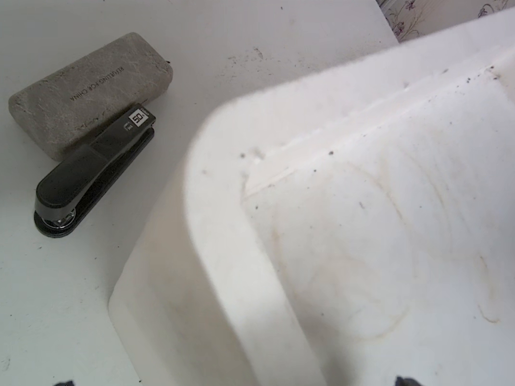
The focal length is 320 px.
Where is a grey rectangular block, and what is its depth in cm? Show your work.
Pixel: (64, 108)
Edge pixels: (28, 133), (154, 50)
Size in pixels = √((154 - 28)² + (133 - 50)²) = 151 px
True size ≈ 16.0 cm
Distance = focal length × true size / size in pixels = 320 × 16.0 / 151 = 33.9 cm
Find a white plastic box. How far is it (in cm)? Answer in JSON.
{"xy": [394, 223], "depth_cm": 13.6}
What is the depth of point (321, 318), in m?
0.11
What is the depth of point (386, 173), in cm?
14.3
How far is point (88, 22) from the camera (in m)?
0.39
